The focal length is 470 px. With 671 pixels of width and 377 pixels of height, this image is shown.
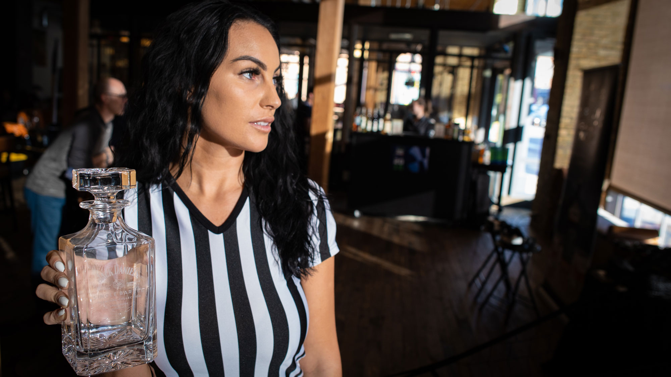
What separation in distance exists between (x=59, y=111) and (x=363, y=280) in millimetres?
8697

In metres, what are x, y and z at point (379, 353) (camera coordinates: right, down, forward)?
(0.28, 1.06, 3.02)

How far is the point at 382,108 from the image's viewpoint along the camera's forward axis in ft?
32.8

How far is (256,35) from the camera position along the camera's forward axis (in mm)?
998

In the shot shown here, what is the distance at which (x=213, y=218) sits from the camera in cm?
106

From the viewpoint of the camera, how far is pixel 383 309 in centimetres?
367

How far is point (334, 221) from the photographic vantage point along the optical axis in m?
1.20

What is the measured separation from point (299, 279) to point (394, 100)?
899cm

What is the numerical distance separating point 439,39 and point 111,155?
26.7 ft

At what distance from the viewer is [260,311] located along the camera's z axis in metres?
1.03

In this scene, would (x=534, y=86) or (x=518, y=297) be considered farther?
(x=534, y=86)

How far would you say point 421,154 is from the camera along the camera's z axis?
6.26 m

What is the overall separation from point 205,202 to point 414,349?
7.91ft

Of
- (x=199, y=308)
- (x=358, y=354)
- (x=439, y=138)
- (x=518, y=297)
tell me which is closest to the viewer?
(x=199, y=308)

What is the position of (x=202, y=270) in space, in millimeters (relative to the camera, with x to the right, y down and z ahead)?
(-287, 177, 1013)

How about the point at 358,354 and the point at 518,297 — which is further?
the point at 518,297

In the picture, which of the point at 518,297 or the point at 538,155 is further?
the point at 538,155

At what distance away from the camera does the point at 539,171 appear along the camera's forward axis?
6.41m

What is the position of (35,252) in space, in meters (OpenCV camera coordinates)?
(-1.96, 0.42, 3.06)

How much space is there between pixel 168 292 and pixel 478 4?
547 inches

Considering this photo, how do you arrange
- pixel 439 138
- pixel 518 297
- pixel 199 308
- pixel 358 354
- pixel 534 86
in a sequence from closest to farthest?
1. pixel 199 308
2. pixel 358 354
3. pixel 518 297
4. pixel 439 138
5. pixel 534 86

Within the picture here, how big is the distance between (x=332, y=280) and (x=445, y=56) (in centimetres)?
894

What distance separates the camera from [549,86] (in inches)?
330
